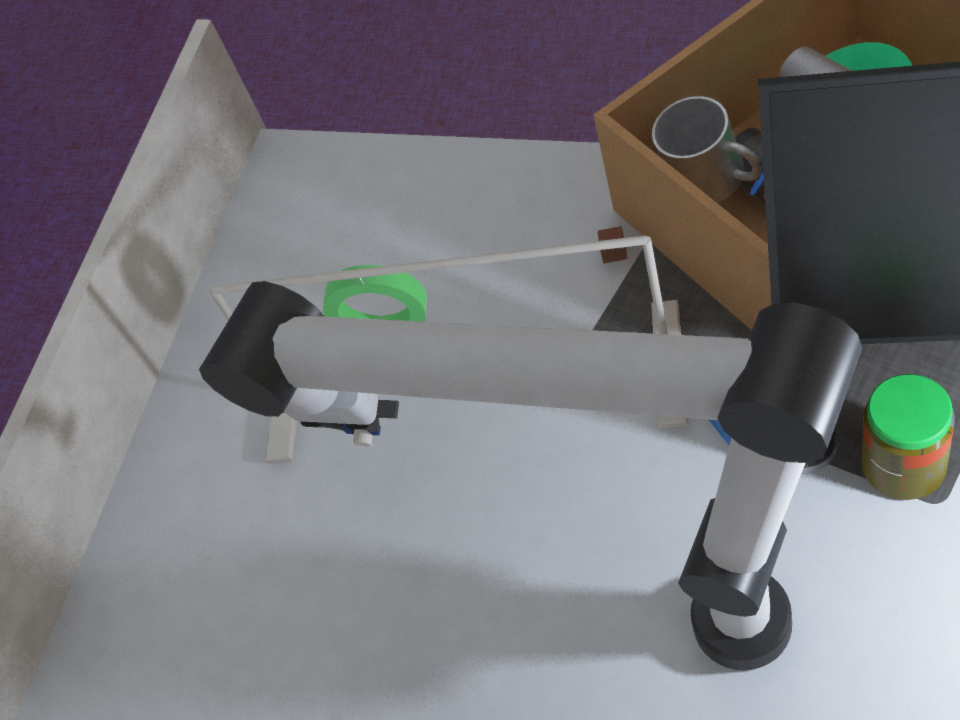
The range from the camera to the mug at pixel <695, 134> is 1.53 m.
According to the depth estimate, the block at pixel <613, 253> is 1.55 m from the camera.
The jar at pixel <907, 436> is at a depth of 1.24 m.
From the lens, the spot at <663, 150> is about 1.46 m away.
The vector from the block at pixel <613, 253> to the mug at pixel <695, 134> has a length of 0.16 m.
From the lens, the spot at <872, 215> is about 1.16 m away.
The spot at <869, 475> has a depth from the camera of 1.33 m.
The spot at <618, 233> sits 1.55 m from the camera.
